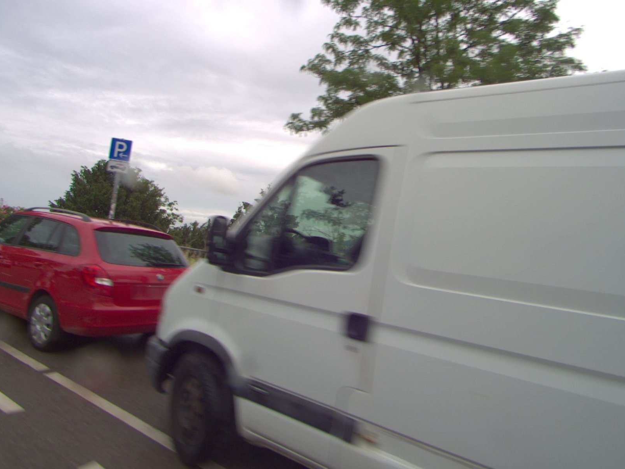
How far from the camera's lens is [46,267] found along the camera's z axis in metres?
4.32

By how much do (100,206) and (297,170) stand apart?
72.9 ft

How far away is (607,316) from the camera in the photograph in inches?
57.2

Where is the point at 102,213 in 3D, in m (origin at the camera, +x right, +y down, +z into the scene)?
(-11.79, -1.15, 21.91)

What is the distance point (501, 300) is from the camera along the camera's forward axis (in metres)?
1.64

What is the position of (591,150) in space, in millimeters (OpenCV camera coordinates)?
(1174, -340, 1608)

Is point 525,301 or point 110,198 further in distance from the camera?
point 110,198

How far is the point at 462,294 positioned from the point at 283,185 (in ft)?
4.05

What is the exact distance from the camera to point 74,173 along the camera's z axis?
22.2 meters

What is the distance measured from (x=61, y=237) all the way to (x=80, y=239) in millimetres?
426

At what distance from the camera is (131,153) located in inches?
303

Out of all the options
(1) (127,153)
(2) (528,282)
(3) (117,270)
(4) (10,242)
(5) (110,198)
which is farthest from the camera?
(5) (110,198)

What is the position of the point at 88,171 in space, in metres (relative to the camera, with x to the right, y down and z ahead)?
(-12.81, -3.43, 22.39)

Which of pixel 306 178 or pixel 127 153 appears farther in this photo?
pixel 127 153

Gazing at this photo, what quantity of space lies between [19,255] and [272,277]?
3989 millimetres

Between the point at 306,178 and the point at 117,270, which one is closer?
the point at 306,178

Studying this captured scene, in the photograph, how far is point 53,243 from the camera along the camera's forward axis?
4541 mm

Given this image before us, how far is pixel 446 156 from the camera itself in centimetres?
193

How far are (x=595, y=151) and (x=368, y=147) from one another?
3.42 ft

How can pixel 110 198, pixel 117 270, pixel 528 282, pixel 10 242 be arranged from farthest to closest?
pixel 110 198, pixel 10 242, pixel 117 270, pixel 528 282

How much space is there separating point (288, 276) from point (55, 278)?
332 cm

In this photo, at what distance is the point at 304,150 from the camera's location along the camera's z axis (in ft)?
7.71

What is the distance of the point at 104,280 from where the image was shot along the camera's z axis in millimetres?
4036
